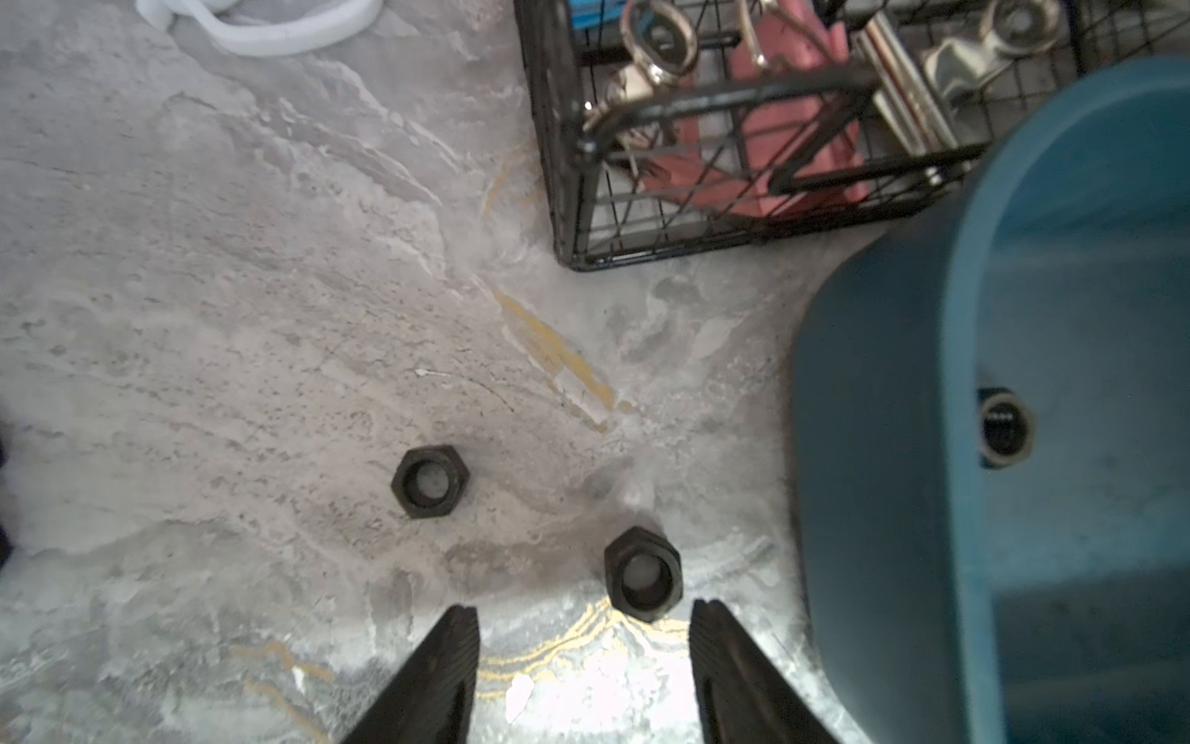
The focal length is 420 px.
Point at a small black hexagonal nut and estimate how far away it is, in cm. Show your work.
Location: (642, 562)
Edge pixels: (606, 578), (681, 570)
Span in the image = sqrt((681 - 606)**2 + (578 - 570)**2) = 75 px
Physical span ~ 2.1 cm
Depth = focal length * physical span / span in the image = 420 * 2.1 / 75 = 11.8 cm
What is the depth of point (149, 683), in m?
0.113
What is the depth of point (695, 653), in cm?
10.0
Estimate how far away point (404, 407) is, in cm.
12.1
